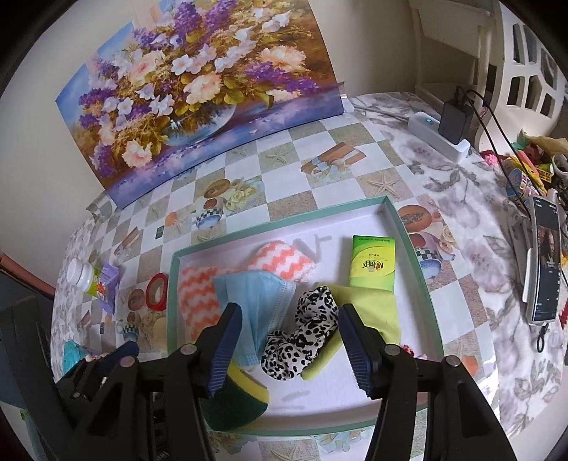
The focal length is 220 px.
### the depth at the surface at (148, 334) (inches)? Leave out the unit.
10.5

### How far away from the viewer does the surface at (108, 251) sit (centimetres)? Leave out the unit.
39.2

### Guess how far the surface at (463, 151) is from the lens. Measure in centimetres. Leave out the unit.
23.4

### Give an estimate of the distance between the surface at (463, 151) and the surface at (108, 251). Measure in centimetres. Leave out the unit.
74.2

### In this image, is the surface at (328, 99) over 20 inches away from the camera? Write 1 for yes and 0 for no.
0

